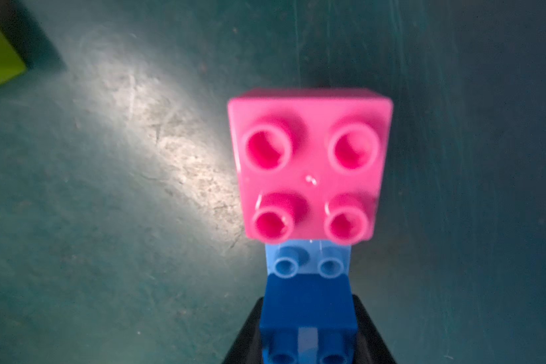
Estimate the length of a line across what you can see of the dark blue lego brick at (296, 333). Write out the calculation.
Physical span ≈ 2.9 cm
Edge pixels: (261, 333), (355, 333)
Span in pixels = 355 − 261 = 94 px
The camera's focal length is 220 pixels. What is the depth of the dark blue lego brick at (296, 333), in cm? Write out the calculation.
Distance from the camera = focal length × physical span ÷ span in pixels = 220 × 2.9 ÷ 94 = 6.8 cm
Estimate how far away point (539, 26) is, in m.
0.08
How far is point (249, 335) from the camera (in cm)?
6.5
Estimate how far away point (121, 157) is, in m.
0.09
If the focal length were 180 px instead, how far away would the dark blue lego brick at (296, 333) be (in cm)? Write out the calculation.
Distance from the camera = focal length × physical span ÷ span in pixels = 180 × 2.9 ÷ 94 = 5.6 cm
